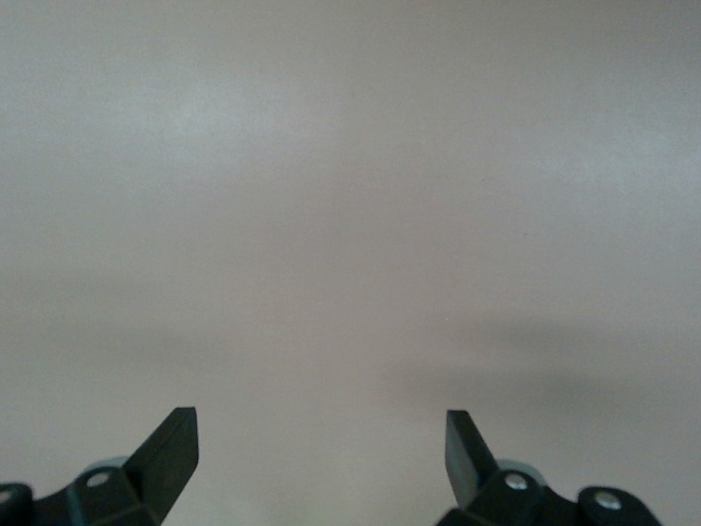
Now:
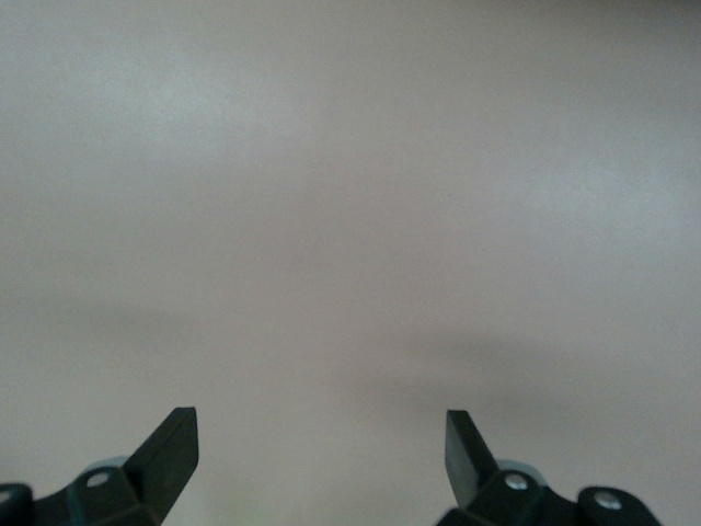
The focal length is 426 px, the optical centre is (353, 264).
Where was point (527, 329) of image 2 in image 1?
[582, 313]
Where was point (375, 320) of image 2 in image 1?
[417, 319]
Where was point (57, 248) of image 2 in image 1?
[98, 276]
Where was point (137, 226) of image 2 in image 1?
[170, 247]
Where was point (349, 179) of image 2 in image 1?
[376, 175]
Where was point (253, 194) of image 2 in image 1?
[280, 202]
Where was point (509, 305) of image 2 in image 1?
[560, 289]
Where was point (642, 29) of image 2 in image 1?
out of view
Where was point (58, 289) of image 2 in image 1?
[103, 316]
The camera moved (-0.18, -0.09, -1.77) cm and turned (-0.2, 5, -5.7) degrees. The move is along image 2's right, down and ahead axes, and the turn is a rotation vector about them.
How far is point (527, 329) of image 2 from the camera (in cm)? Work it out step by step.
In image 1: (582, 313)
Lens distortion: small
With the camera's turn undone = (582, 313) rotated by (0.2, -5, 5.7) degrees = (531, 329)
Disparity in x = 531 − 527 = 4 px, too small to triangulate
Depth ≈ 55.2 cm
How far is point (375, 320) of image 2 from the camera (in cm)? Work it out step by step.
In image 1: (417, 319)
Lens distortion: small
With the camera's turn undone = (417, 319) rotated by (0.2, -5, 5.7) degrees = (374, 321)
Disparity in x = 374 − 375 = -1 px, too small to triangulate
Depth ≈ 54.8 cm
